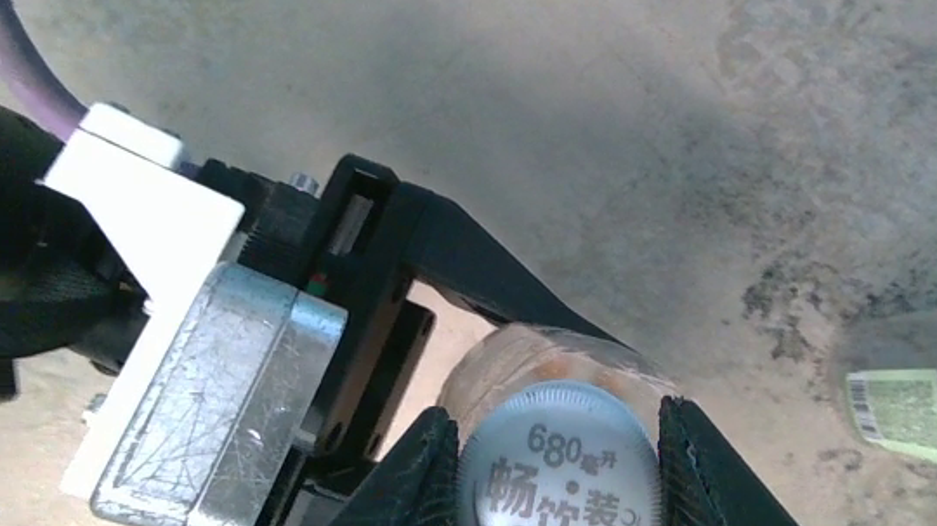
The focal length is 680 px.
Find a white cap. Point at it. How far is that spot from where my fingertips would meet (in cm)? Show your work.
Where the fingertips would meet: pixel (560, 439), depth ≈ 9.6 cm
White cap: pixel (559, 502), depth ≈ 9.1 cm
Ahead = object depth - fingertip depth = 9.1 - 9.6 = -0.5 cm
Right of the fingertips ≈ 0.0 cm
Down from the fingertips ≈ 0.7 cm
Total distance = sqrt(ahead^2 + right^2 + down^2) = sqrt((-0.5)^2 + 0.0^2 + 0.7^2) = 0.9 cm
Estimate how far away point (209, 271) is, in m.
0.11
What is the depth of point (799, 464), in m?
0.33
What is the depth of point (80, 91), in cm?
39.3
